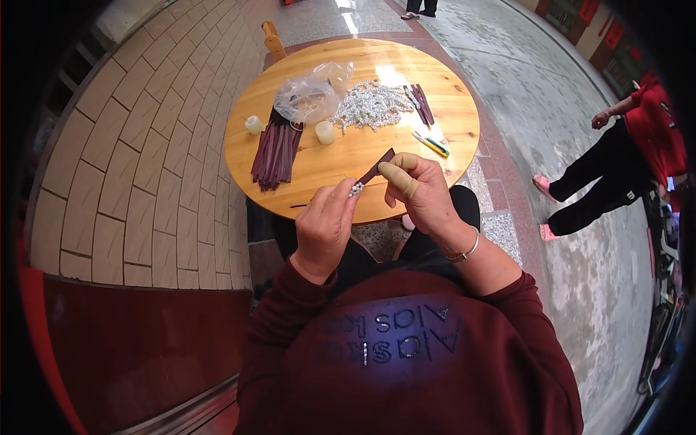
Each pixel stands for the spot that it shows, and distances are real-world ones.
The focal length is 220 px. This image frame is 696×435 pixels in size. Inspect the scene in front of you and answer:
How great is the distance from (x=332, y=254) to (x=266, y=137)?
428 mm

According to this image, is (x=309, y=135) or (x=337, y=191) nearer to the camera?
(x=337, y=191)

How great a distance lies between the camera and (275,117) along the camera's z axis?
507 mm

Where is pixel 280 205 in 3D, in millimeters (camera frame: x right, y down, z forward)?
(-173, -77, 470)

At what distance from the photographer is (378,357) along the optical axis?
0.713 feet

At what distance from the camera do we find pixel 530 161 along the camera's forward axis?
3.636 feet

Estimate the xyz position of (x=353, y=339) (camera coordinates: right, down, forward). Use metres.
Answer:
(-0.006, 0.115, 0.239)

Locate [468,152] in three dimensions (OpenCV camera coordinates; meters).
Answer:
(0.275, -0.218, 0.474)

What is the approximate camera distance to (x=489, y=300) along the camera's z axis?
0.255 m

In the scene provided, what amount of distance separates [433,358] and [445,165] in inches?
16.69

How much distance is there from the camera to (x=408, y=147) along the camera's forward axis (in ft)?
1.587

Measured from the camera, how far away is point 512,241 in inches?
36.74

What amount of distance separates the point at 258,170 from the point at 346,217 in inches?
13.86

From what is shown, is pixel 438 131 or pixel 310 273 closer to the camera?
pixel 310 273

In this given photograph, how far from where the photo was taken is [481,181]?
3.284ft

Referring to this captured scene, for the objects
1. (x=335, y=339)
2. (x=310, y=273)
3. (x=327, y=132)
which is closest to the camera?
(x=335, y=339)

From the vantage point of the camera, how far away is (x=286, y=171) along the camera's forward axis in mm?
479

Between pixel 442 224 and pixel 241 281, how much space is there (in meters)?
0.902

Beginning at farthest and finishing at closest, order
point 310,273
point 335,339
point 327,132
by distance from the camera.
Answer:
point 327,132
point 310,273
point 335,339

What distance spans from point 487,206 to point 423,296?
930mm

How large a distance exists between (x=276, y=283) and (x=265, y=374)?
0.418ft

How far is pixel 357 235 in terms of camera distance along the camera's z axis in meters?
0.977
